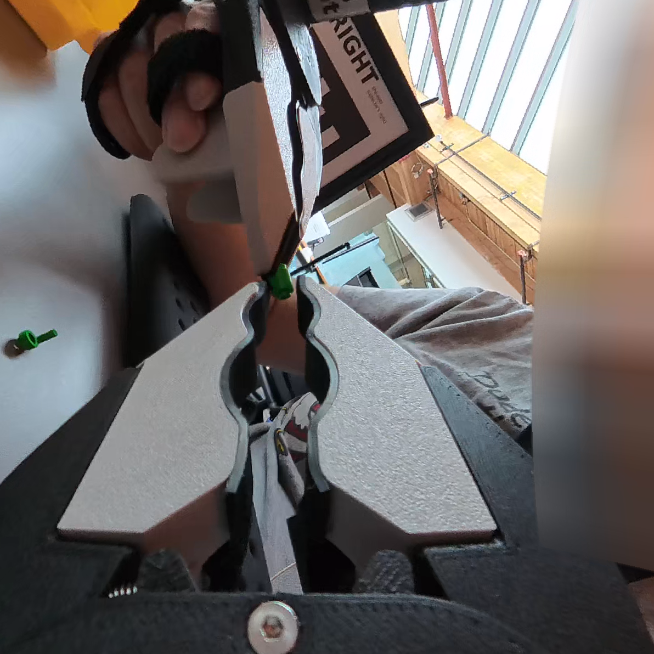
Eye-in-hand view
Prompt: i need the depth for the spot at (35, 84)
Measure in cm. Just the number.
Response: 30.3

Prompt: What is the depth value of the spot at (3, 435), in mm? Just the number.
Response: 139

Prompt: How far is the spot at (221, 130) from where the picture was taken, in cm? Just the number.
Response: 16.4

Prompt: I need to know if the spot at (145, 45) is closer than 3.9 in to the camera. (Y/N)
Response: N

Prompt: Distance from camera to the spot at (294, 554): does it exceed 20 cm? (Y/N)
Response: Y

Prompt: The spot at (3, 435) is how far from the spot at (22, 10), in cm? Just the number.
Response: 37.8

